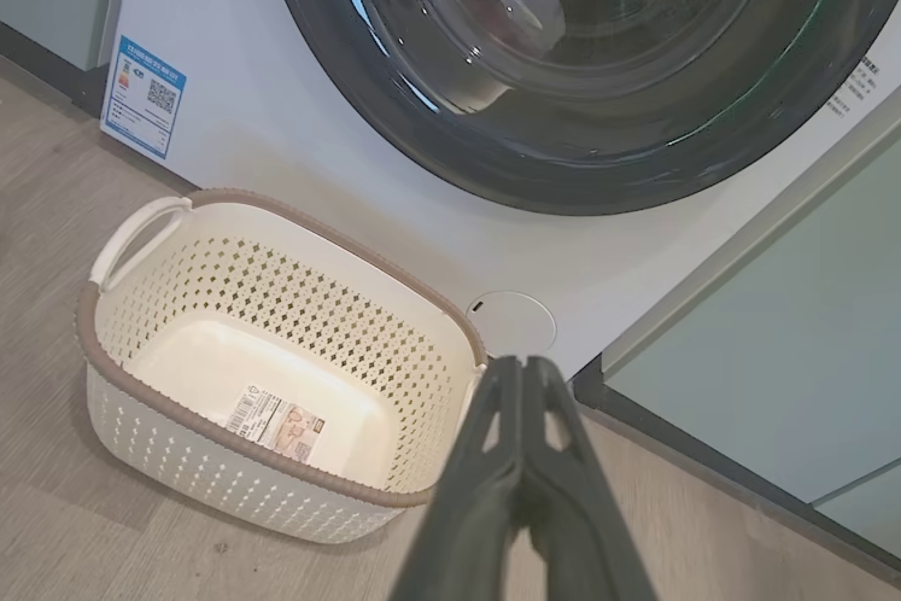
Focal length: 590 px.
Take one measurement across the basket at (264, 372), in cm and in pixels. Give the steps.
Physical size ~ 25.1 cm
Edges: (201, 501), (334, 233)
Size in the image = sqrt((334 - 201)**2 + (501 - 233)**2) = 299 px
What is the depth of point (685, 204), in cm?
58.3
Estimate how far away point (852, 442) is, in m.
0.796
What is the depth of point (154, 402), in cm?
36.7
